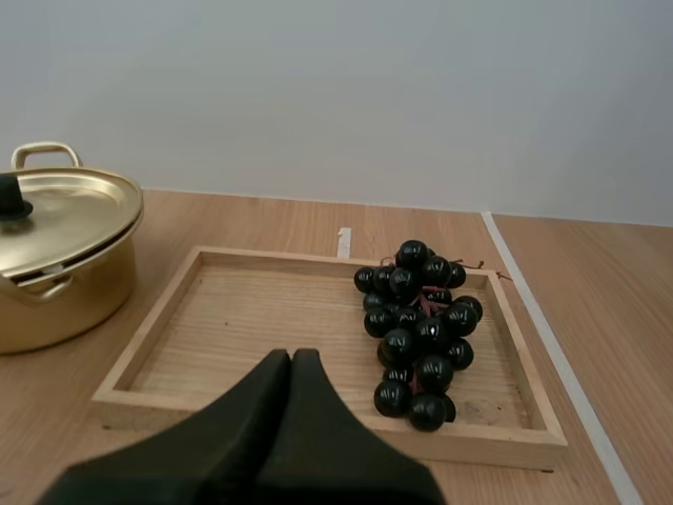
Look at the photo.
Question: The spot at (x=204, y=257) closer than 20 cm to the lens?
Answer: no

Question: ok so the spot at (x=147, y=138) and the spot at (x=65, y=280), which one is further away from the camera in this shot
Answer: the spot at (x=147, y=138)

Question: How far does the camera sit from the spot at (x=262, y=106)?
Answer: around 42.8 cm

